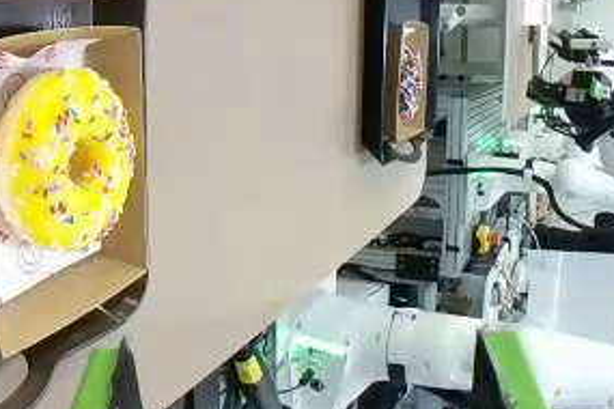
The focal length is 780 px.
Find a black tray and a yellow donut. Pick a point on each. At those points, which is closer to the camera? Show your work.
Black tray: at (395, 1), depth ~ 91.4 cm
Yellow donut: at (63, 140), depth ~ 36.0 cm
Depths: 36.0 < 91.4
Closer: yellow donut
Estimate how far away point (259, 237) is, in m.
0.671
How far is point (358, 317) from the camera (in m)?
1.124
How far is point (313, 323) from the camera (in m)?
1.124
